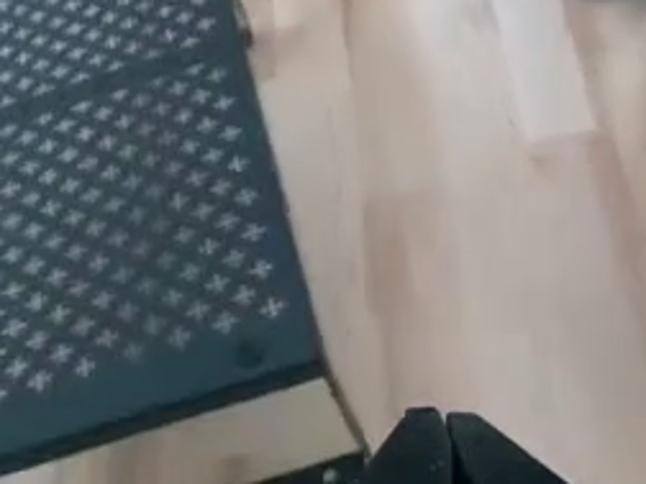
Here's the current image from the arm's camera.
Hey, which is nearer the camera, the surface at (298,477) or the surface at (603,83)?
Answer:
the surface at (298,477)
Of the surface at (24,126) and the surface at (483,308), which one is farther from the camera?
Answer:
the surface at (483,308)
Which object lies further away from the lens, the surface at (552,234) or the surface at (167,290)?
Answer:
the surface at (552,234)
